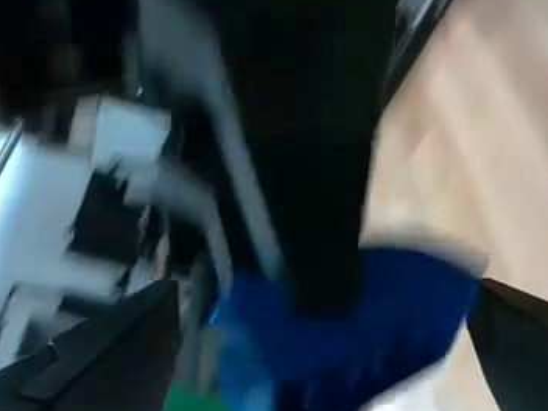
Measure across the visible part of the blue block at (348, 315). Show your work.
Physical size ≈ 5.2 cm
Endpoints: (219, 391), (444, 260)
Apparent size = √((444 − 219)² + (391 − 260)²) = 260 px
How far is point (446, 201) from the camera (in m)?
0.45
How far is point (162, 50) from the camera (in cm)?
11.6
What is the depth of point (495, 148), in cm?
40.2
